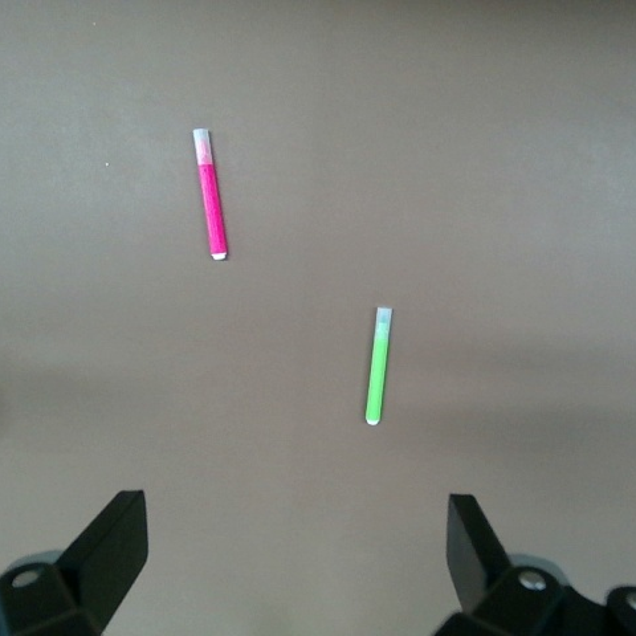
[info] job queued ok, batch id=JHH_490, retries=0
Before grasping the magenta pen located at (210, 195), does the gripper need to go left? Write 1 for yes and 0 for no. 1
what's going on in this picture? a pink and a green marker-like stick lie apart on a plain greyish-beige surface, with two black gripper fingers at the bottom corners.
Tell me the along-axis distance from the gripper's tips to the magenta pen located at (210, 195). The magenta pen located at (210, 195): 39.1 cm.
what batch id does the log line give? the batch id is JHH_490.
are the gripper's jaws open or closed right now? the jaws are open, with a wide gap between them.
How far does the green pen located at (376, 365) lie from the point of view of this shot? Estimated at 56.8 cm.
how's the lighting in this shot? fairly dim and soft, with faint shadows
Quick one: in the hand's frame, is the magenta pen located at (210, 195) up or down from the tool line, and how far? 14.6 cm up in the wrist view.
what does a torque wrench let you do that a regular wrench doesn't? it lets you tighten a bolt to a specific torque.
